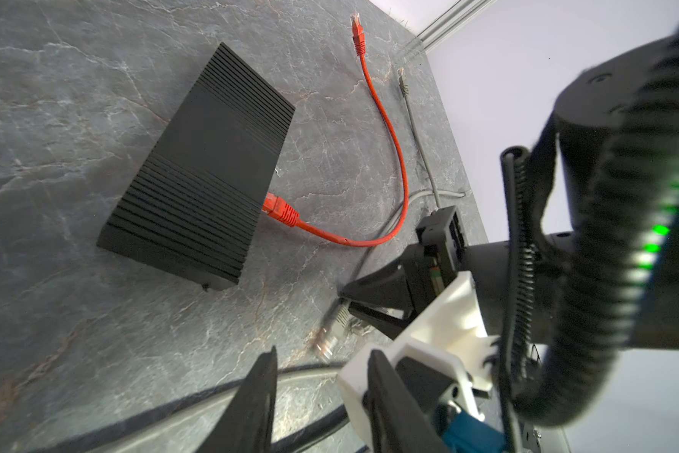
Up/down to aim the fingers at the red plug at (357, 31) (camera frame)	up
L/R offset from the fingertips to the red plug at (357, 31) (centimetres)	5.4 to the right
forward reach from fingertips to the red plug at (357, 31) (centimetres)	31.9
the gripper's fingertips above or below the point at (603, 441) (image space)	above
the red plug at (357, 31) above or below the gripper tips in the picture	above
